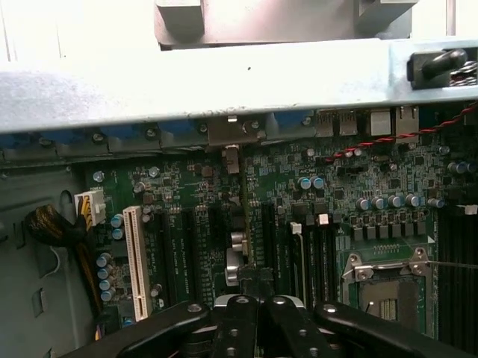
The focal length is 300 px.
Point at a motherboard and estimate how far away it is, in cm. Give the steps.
Pixel: (331, 214)
Edges: (94, 234), (438, 221)
Span in the image = sqrt((438 - 94)**2 + (234 - 221)**2) = 344 px
True span ~ 27.4 cm
Distance = focal length * true span / span in the image = 300 * 27.4 / 344 = 23.9 cm
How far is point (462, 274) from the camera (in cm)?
24.3
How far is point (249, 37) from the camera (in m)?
0.23
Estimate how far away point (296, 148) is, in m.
0.23
